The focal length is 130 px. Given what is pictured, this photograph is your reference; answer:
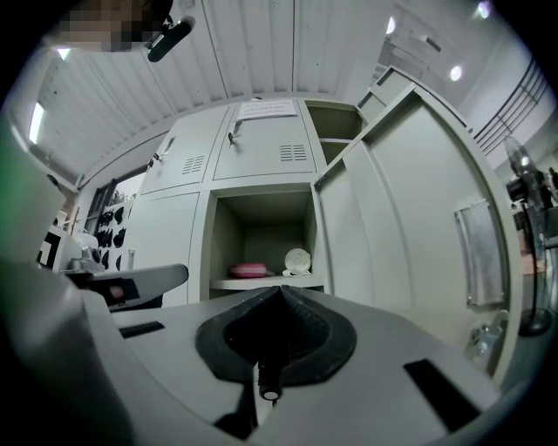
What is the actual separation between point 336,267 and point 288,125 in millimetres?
432

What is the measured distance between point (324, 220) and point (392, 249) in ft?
0.490

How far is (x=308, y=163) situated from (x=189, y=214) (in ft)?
1.044

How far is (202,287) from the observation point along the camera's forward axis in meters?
0.231

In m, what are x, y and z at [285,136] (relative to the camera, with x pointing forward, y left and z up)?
(0.354, -0.015, 0.257)

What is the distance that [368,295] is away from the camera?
0.498ft

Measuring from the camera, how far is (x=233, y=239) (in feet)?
1.651

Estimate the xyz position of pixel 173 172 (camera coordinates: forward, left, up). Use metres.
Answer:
(0.329, 0.335, 0.156)

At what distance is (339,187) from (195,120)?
0.645 meters

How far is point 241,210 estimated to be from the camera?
0.490 metres

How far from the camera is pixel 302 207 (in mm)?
487

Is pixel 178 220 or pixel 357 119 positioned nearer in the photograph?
pixel 178 220

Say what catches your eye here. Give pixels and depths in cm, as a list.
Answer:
- printed sheet [267, 108]: 41.5 cm

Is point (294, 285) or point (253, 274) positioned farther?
point (253, 274)

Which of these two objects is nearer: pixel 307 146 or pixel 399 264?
pixel 399 264

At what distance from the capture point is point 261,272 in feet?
1.251

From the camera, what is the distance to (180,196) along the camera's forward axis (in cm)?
29.5

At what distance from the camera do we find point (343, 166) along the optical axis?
212 mm
